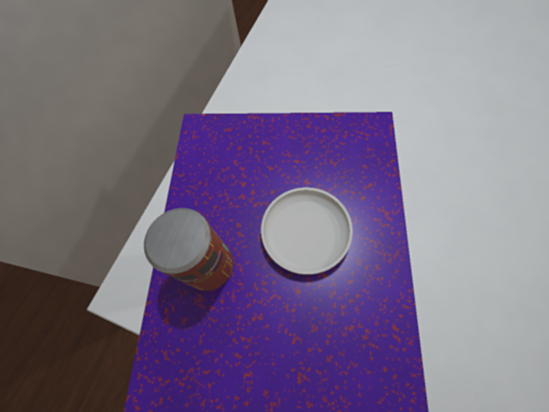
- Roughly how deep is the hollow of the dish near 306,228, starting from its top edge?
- 1.6cm
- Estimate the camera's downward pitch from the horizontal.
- 67 degrees
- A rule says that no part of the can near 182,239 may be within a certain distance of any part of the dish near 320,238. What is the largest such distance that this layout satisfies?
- 4.4cm
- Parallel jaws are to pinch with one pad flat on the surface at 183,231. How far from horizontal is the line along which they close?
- 90 degrees
